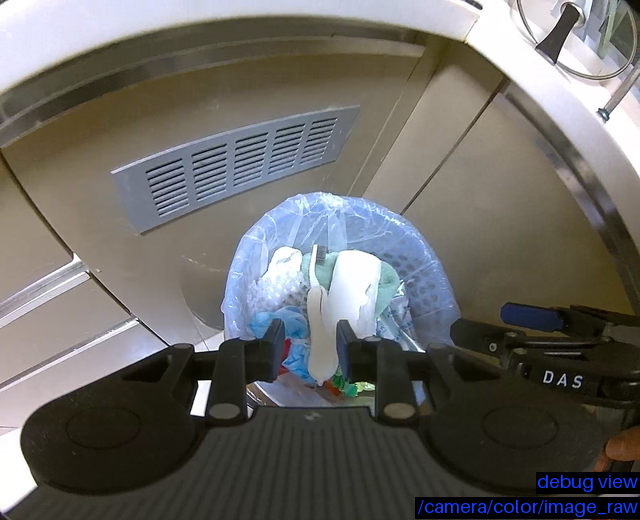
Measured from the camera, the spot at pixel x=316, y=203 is 33 cm away.
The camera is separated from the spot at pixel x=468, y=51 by 23 cm.
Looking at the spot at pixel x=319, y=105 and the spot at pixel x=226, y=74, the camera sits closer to the spot at pixel x=226, y=74.
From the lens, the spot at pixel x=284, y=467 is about 4 cm away.
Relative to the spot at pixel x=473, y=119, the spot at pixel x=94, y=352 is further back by 10 cm.
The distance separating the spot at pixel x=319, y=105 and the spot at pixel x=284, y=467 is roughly 26 cm.
